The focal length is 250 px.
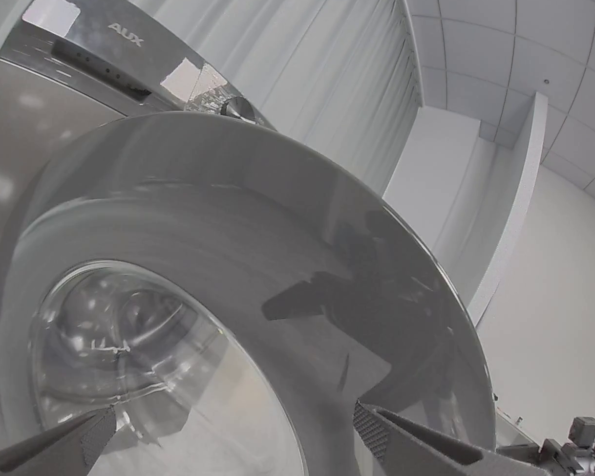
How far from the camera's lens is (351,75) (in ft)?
5.062

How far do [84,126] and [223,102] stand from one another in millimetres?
187

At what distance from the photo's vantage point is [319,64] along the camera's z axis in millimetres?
1277

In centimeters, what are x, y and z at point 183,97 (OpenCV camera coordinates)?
(-12.8, -17.9, 27.7)

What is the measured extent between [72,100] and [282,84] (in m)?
1.114

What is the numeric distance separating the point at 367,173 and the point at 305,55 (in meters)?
1.239

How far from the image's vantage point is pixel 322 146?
1.566 meters

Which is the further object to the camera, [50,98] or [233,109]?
[233,109]

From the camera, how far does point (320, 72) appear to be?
4.285 ft

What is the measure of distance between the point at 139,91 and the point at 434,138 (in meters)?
3.187

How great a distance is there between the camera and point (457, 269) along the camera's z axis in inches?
97.91

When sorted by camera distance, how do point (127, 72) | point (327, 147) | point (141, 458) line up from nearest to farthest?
point (127, 72) → point (141, 458) → point (327, 147)

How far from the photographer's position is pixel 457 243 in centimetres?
252.5

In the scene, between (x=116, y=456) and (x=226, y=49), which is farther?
(x=226, y=49)

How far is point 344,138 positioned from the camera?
1.733m

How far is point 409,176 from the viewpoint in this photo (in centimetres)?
275.3

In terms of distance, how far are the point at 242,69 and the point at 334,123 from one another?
30.34 inches

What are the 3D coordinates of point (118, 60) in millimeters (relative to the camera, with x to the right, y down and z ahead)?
(-169, -198, 198)

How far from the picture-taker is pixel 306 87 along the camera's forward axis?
1263mm

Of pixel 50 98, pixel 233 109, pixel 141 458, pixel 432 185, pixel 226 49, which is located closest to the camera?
pixel 50 98

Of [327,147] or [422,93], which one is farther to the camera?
[422,93]

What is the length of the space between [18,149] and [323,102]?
1.497 meters

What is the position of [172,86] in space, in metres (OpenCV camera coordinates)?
(-0.136, -0.187, 0.260)
